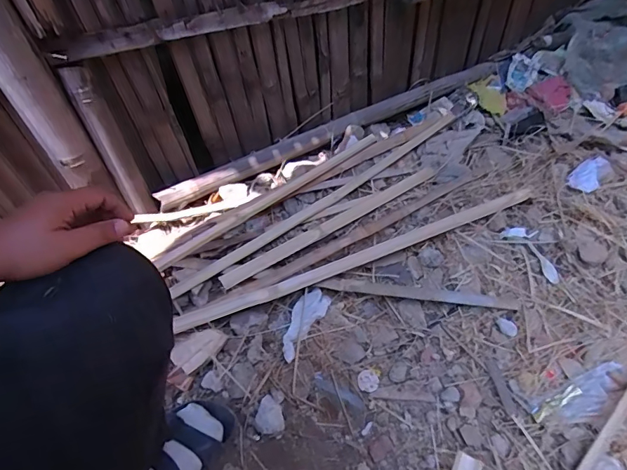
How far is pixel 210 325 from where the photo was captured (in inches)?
30.16

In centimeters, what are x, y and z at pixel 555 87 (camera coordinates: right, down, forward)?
(63.4, -38.7, 114.8)

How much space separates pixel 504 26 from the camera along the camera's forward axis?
117.0 centimetres

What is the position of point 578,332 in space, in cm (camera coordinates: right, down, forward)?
(45.0, 16.5, 74.5)

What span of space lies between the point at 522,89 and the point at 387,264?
26.46 inches

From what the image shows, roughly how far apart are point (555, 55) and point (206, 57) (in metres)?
0.937

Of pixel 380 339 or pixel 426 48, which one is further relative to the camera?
pixel 426 48

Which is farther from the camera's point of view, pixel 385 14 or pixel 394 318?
pixel 385 14

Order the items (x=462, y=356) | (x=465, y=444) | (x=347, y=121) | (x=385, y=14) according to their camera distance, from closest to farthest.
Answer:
1. (x=465, y=444)
2. (x=462, y=356)
3. (x=385, y=14)
4. (x=347, y=121)

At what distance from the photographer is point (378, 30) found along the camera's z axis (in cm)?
96.0

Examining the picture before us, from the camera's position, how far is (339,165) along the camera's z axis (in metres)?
0.981

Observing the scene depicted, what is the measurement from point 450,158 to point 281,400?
2.179ft

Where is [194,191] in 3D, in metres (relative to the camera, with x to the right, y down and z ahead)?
(-0.246, -0.091, 0.910)

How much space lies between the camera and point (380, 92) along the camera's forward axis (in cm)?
108.1

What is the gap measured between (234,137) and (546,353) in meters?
0.718

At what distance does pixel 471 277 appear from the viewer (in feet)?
2.726

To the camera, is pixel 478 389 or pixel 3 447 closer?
pixel 3 447

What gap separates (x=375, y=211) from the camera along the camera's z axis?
93.0 centimetres

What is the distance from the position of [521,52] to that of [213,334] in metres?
1.088

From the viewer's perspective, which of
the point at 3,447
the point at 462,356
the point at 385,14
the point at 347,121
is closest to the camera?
the point at 3,447

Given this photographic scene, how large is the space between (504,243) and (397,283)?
22.8cm

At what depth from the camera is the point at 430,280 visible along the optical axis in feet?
2.765

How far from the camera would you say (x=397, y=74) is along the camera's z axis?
3.509 ft
